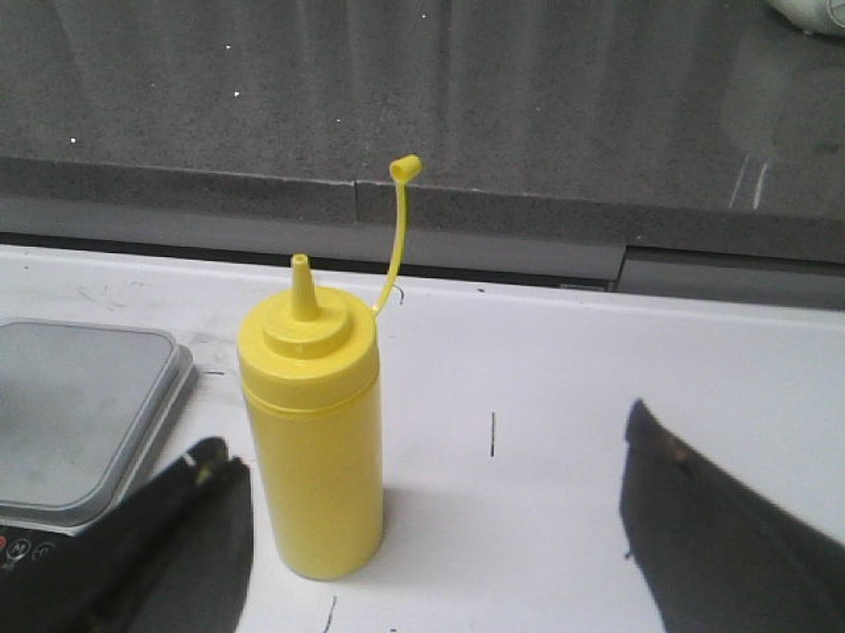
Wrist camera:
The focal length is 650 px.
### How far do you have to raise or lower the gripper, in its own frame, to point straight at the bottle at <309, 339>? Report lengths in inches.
down: 1.4 inches

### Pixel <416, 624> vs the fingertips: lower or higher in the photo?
lower

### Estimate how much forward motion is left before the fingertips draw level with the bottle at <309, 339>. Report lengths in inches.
5.6 inches

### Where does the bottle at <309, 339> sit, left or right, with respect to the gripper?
left

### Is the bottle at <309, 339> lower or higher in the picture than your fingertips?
higher

